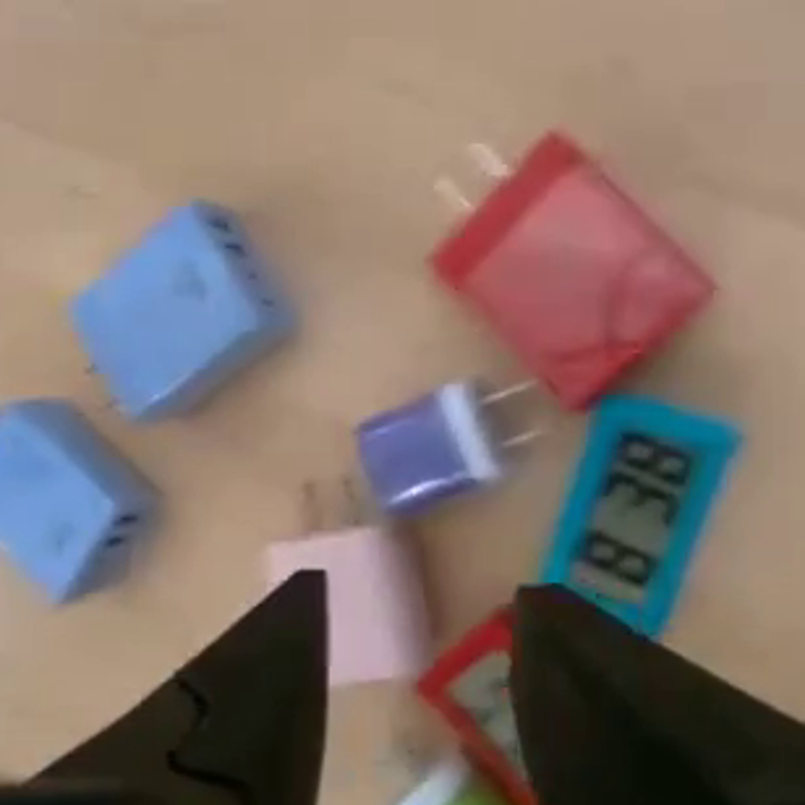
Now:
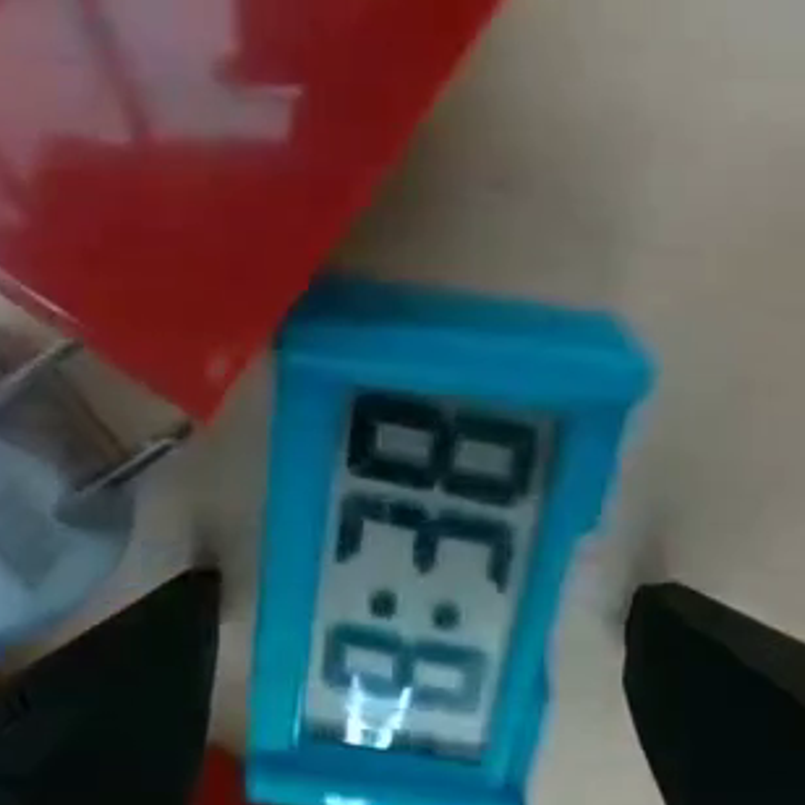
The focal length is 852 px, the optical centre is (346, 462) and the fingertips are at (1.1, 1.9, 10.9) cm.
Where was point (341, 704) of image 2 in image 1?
[585, 565]
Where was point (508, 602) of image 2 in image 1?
[670, 533]
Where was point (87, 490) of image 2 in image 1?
[507, 448]
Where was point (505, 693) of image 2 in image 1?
[661, 578]
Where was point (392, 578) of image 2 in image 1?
[623, 509]
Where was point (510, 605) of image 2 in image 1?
[671, 534]
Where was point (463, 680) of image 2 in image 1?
[644, 568]
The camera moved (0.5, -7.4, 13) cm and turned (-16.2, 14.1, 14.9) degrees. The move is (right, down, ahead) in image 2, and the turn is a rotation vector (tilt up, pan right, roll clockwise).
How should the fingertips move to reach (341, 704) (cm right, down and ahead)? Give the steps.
Match in image 1: (585, 565)
Lens distortion: small
Corrected for the turn = (585, 565) rotated by (16.2, -14.1, -14.9) degrees = (359, 288)
Disparity in y = 288 - 704 = -416 px
Pixels from centre = 288 - 462 = -174 px
Depth = (focal length × move down - pixels from centre × move ahead) / disparity = (852 × (-7.4) - (-174) × 13) / (-416) = (-6304.8 - (-2262)) / (-416) = -4042.8 / (-416) = 9.7 cm
Right of the camera = (x - centre x) × depth / focal length = (341 - 346) × 9.7 / 852 = -0.1 cm
Down from the camera = (y - centre y) × depth / focal length = (704 - 462) × 9.7 / 852 = 2.8 cm
Offset = (right, down, depth) - fingertips = (-0.1, 2.8, 9.7) - (1.1, 1.9, 10.9) = (-1.2, 0.9, -1.2) cm
Would closing now pinch that exact spot? yes
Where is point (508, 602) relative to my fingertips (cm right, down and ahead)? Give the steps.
Match in image 1: (670, 533)
Lens distortion: small
Corrected for the turn = (670, 533) rotated by (16.2, -14.1, -14.9) degrees = (429, 237)
Disparity in y = 237 - 602 = -365 px
Pixels from centre = 237 - 462 = -225 px
Depth = (focal length × move down - pixels from centre × move ahead) / disparity = (852 × (-7.4) - (-225) × 13) / (-365) = (-6304.8 - (-2925)) / (-365) = -3379.8 / (-365) = 9.3 cm
Right of the camera = (x - centre x) × depth / focal length = (508 - 346) × 9.3 / 852 = 1.8 cm
Down from the camera = (y - centre y) × depth / focal length = (602 - 462) × 9.3 / 852 = 1.5 cm
Offset = (right, down, depth) - fingertips = (1.8, 1.5, 9.3) - (1.1, 1.9, 10.9) = (0.7, -0.4, -1.6) cm
Would closing now pinch that exact spot? yes
